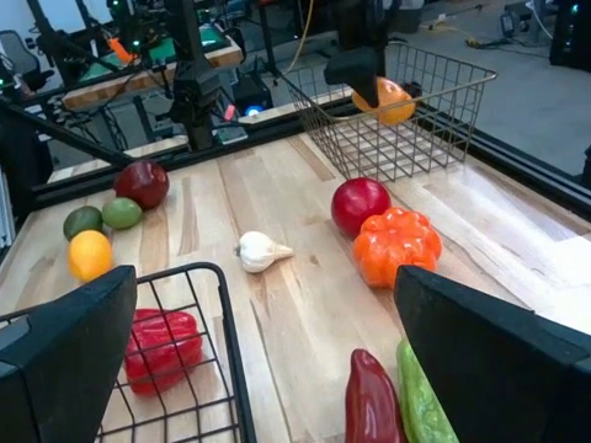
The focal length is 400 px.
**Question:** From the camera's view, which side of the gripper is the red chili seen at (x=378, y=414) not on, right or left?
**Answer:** Left.

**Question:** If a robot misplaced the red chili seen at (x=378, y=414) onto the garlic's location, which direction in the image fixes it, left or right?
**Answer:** Right.

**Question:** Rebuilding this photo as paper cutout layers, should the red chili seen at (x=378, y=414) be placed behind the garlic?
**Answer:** No.

